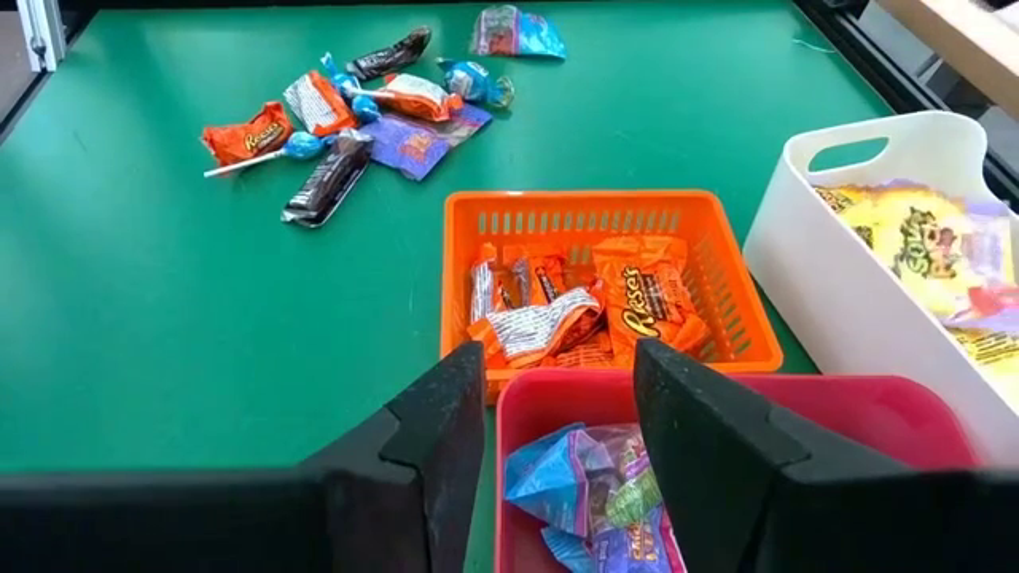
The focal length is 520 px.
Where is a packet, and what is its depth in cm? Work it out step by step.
Position in the image: (239, 142)
Endpoints: (211, 151), (288, 119)
Size in the image = √((288 − 211)² + (151 − 119)²) = 83 px
Physical size ≈ 5.6 cm
Distance from the camera = focal length × physical size ÷ size in the image = 520 × 5.6 ÷ 83 = 35.1 cm
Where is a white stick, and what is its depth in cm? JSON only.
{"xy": [271, 156], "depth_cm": 36.7}
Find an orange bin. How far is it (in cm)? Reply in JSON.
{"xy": [500, 217], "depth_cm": 29.2}
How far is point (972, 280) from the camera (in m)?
0.269
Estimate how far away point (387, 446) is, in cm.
6.4
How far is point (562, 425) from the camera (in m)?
0.239
